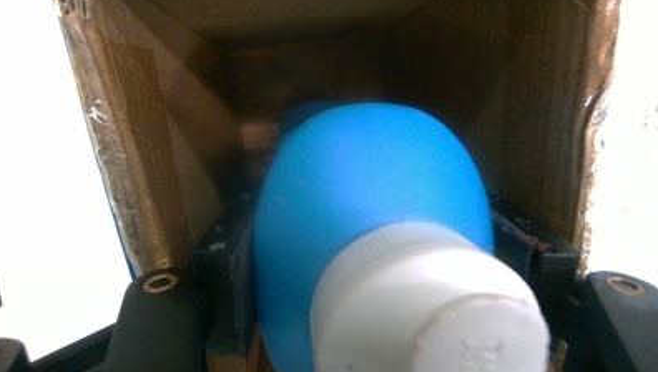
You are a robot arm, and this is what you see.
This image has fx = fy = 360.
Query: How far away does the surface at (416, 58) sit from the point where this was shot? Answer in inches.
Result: About 6.4 inches.
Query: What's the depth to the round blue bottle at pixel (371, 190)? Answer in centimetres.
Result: The camera is 7.0 centimetres from the round blue bottle at pixel (371, 190).
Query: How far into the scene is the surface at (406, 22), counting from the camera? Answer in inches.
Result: I'd say 6.8 inches.
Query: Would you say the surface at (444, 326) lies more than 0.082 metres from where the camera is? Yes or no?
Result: No.
